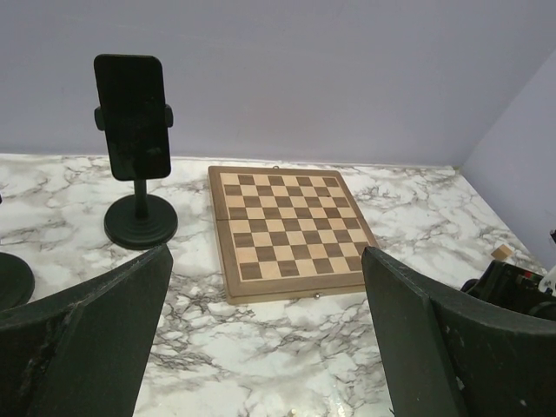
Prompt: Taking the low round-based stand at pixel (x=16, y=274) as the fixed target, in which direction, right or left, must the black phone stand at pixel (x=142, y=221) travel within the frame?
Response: left

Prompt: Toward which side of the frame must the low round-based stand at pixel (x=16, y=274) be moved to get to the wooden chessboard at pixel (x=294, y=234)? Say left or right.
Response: right

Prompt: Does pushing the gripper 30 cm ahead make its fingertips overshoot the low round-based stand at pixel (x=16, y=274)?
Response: Yes

